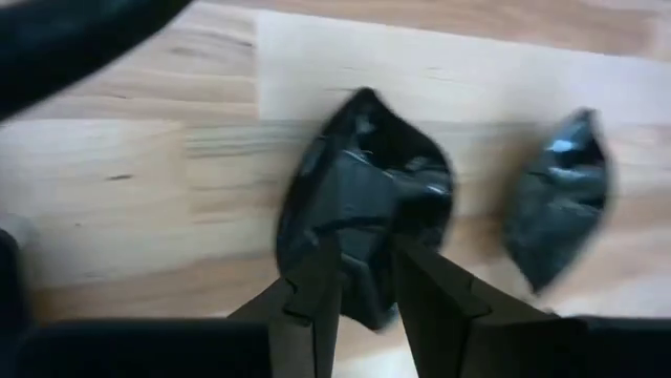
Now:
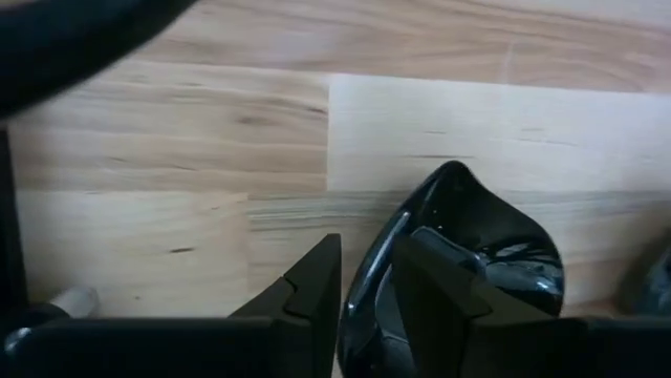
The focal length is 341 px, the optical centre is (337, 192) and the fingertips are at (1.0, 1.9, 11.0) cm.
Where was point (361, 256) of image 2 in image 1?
[289, 178]
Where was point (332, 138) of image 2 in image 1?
[260, 70]
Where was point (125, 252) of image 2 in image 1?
[62, 180]
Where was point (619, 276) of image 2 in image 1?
[498, 193]
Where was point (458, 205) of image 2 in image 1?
[371, 130]
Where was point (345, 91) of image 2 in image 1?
[271, 27]
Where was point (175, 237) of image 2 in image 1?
[113, 165]
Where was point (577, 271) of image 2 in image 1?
[466, 189]
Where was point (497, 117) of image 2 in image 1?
[400, 56]
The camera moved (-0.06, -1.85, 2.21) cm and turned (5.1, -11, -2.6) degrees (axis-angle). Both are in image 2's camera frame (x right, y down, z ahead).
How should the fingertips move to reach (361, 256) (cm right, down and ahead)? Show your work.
Same point in image 1: (289, 178)
Lens distortion: small
Corrected for the turn = (289, 178) rotated by (-5.1, 11, 2.6) degrees = (355, 208)
Parallax in y = 208 - 256 = -48 px
Pixels from centre = 208 - 192 = 16 px
Depth = (focal length * move down - pixels from centre * move ahead) / parallax = (341 * (-1.85) - 16 * 2.21) / (-48) = (-630.85 - 35.36) / (-48) = -666.21 / (-48) = 13.9 cm
Right of the camera = (x - centre x) * depth / focal length = (361 - 337) * 13.9 / 341 = 1.0 cm
Down from the camera = (y - centre y) * depth / focal length = (256 - 192) * 13.9 / 341 = 2.6 cm
From the fingertips = (right, down, depth) - fingertips = (1.0, 2.6, 13.9) - (1.0, 1.9, 11.0) = (0.0, 0.7, 2.9) cm
Is that point where the fingertips would close? no
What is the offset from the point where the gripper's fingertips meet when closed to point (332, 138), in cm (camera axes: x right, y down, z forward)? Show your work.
Same point in image 1: (260, 70)
Lens distortion: small
Corrected for the turn = (260, 70) rotated by (-5.1, 11, 2.6) degrees = (333, 104)
Parallax in y = 104 - 138 = -34 px
Pixels from centre = 104 - 192 = -88 px
Depth = (focal length * move down - pixels from centre * move ahead) / parallax = (341 * (-1.85) - (-88) * 2.21) / (-34) = (-630.85 - (-194.48)) / (-34) = -436.37 / (-34) = 12.8 cm
Right of the camera = (x - centre x) * depth / focal length = (332 - 337) * 12.8 / 341 = -0.2 cm
Down from the camera = (y - centre y) * depth / focal length = (138 - 192) * 12.8 / 341 = -2.0 cm
From the fingertips = (right, down, depth) - fingertips = (-0.2, -2.0, 12.8) - (1.0, 1.9, 11.0) = (-1.2, -3.9, 1.8) cm
Is that point where the fingertips would close? no
